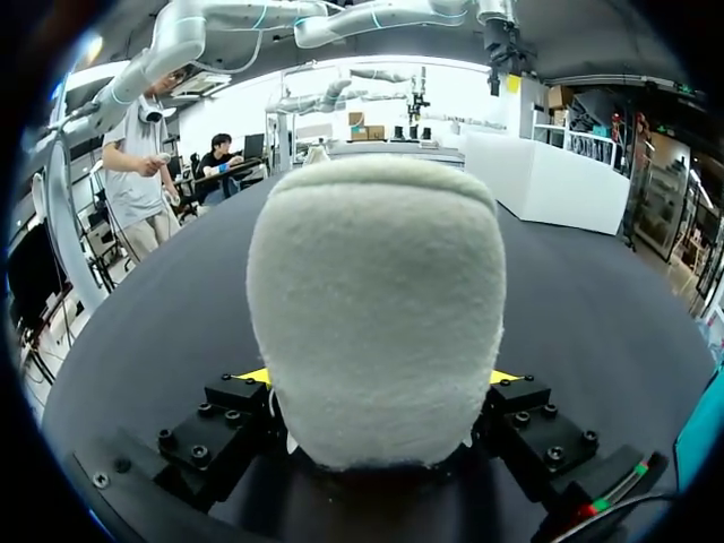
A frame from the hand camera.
Prompt: Estimate the distance that separates the spot at pixel (396, 83) and the spot at pixel (283, 145). I need it in cm.
Response: approximately 110.3 centimetres

Prompt: Checking: how far is the spot at pixel (283, 145) from my camera right now (cm)?
Response: approximately 172.4 centimetres

Prompt: As seen in the photo, which lies farther from the camera: the spot at pixel (342, 431) or the spot at pixel (519, 354)?
Response: the spot at pixel (519, 354)

